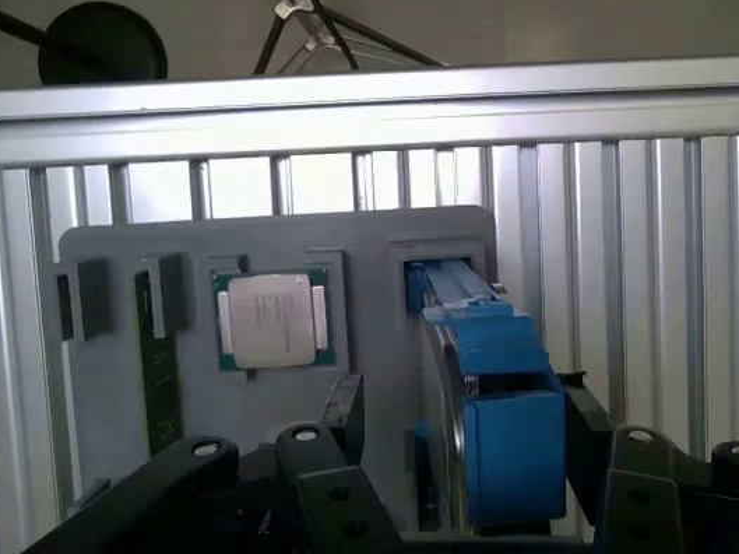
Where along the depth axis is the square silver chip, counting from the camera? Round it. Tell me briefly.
About 10 inches.
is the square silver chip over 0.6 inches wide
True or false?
True
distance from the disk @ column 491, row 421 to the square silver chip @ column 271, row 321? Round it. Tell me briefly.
Close to 6 inches.
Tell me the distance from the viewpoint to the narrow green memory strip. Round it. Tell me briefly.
10 inches or so.
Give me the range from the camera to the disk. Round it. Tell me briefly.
4 inches, roughly.
